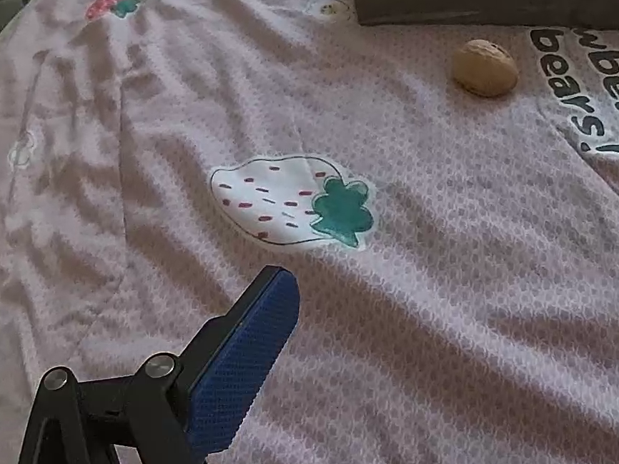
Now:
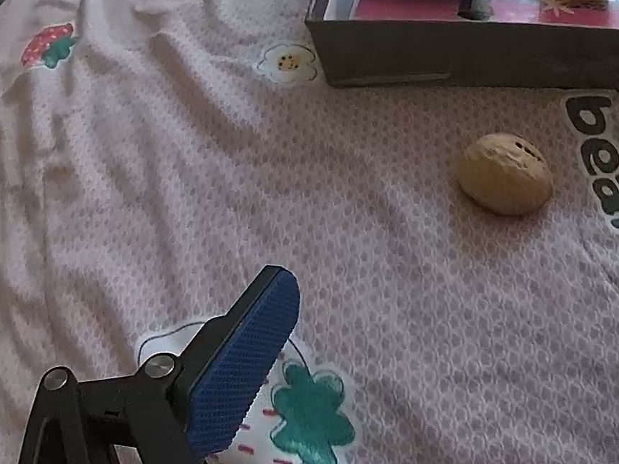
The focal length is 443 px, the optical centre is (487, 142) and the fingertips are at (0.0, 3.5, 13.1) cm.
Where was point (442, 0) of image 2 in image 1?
out of view
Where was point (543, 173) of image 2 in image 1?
[510, 63]
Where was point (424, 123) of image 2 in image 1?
[429, 43]
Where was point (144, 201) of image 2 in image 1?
[217, 94]
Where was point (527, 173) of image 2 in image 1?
[498, 59]
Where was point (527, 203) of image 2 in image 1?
[499, 82]
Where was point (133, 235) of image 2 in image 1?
[206, 115]
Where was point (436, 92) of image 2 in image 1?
[437, 27]
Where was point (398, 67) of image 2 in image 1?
[411, 7]
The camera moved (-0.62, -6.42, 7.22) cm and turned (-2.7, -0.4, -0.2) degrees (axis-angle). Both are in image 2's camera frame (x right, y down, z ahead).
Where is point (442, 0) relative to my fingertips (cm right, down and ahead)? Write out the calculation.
Same point in image 1: out of view, so can't triangulate
Depth by eye ~ 22.4 cm
Right of the camera ~ -2.4 cm
Down from the camera ~ -7.5 cm
From the fingertips = (right, down, depth) - fingertips = (-2.4, -7.5, 22.4) - (0.0, 3.5, 13.1) = (-2.4, -11.0, 9.3) cm
If I closed now, would that point be between the fingertips? no
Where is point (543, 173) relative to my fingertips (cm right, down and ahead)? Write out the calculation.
Same point in image 1: (510, 63)
Lens distortion: small
With the camera's turn undone = (510, 63) rotated by (2.7, 0.4, 0.2) degrees = (514, 41)
Shift in y = 41 - 173 = -132 px
Pixels from centre = 41 - 142 = -101 px
Depth = (focal length * move down - pixels from centre * move ahead) / shift = (443 * (-6.42) - (-101) * 7.22) / (-132) = (-2844.06 - (-729.22)) / (-132) = -2114.84 / (-132) = 16.0 cm
Right of the camera = (x - centre x) * depth / focal length = (543 - 487) * 16.0 / 443 = 2.0 cm
Down from the camera = (y - centre y) * depth / focal length = (173 - 142) * 16.0 / 443 = 1.1 cm
From the fingertips = (right, down, depth) - fingertips = (2.0, 1.1, 16.0) - (0.0, 3.5, 13.1) = (2.0, -2.4, 2.9) cm
If I closed now, would that point be between the fingertips? no
